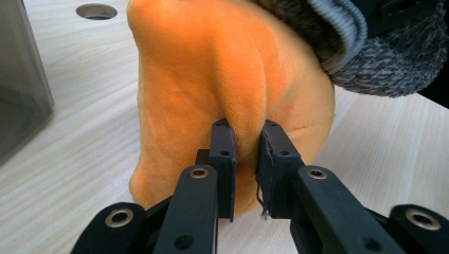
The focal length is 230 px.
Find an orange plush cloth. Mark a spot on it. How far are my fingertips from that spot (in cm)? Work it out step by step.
Where the fingertips would meet: at (244, 142), depth ≈ 11.4 cm
Orange plush cloth: at (230, 67), depth ≈ 8.5 cm
Ahead = object depth − fingertip depth = 8.5 − 11.4 = -2.9 cm
Right of the fingertips ≈ -0.8 cm
Down from the fingertips ≈ -3.0 cm
Straight-line distance = √(ahead² + right² + down²) = √((-2.9)² + (-0.8)² + (-3.0)²) = 4.2 cm
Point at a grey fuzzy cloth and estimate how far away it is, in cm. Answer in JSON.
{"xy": [389, 65], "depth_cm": 12.0}
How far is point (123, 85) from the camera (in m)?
0.223
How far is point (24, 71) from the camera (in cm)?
14.2
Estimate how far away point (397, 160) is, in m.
0.235
